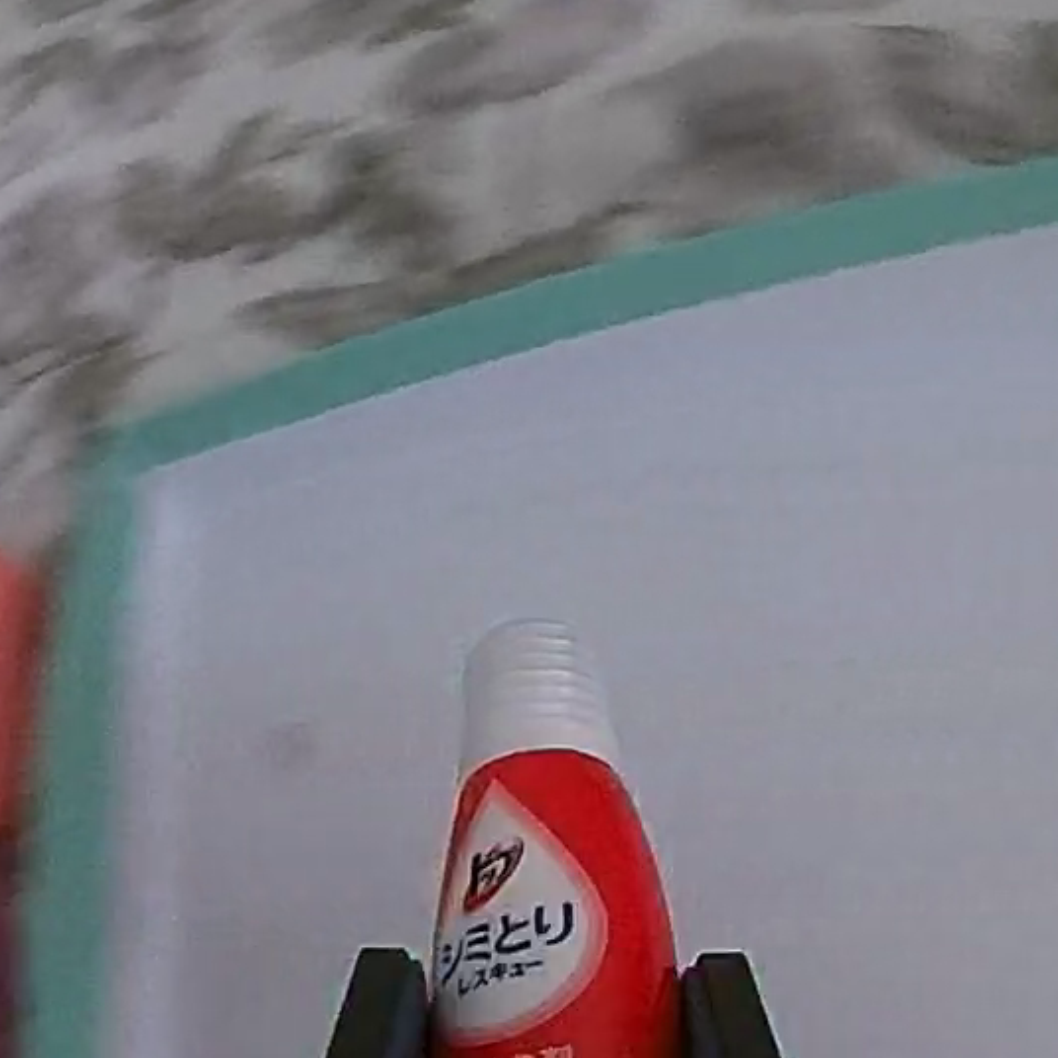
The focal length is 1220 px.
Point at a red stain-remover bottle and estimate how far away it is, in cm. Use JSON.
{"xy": [553, 980], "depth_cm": 11.1}
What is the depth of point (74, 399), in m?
0.28
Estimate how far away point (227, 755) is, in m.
0.23
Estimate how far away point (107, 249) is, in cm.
31.3
